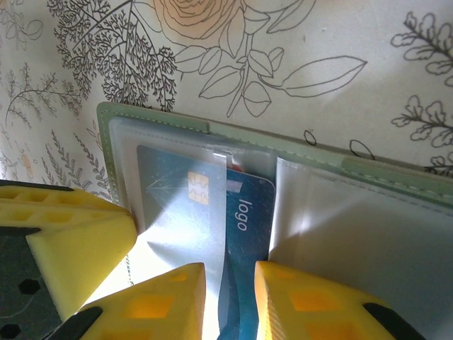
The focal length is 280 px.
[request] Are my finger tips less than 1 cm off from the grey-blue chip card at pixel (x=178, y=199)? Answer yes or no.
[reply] no
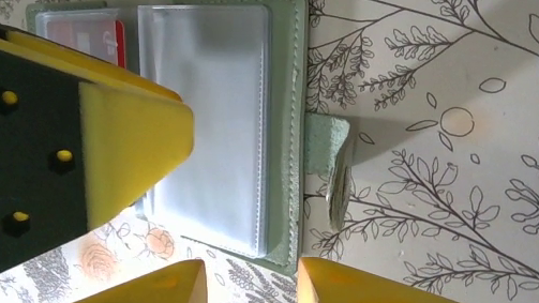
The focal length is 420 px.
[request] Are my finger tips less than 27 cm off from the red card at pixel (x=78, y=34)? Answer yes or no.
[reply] yes
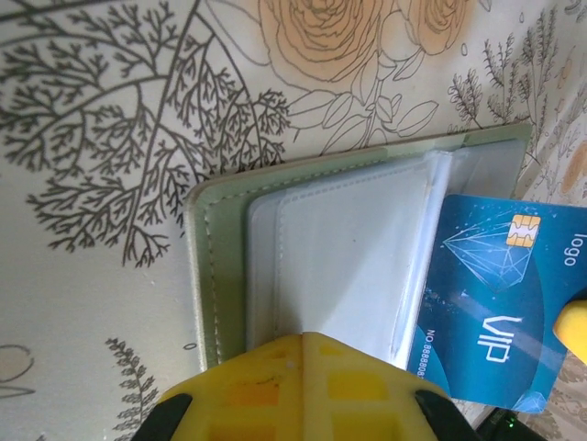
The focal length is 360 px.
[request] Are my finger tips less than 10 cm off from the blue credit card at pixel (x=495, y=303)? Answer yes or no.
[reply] yes
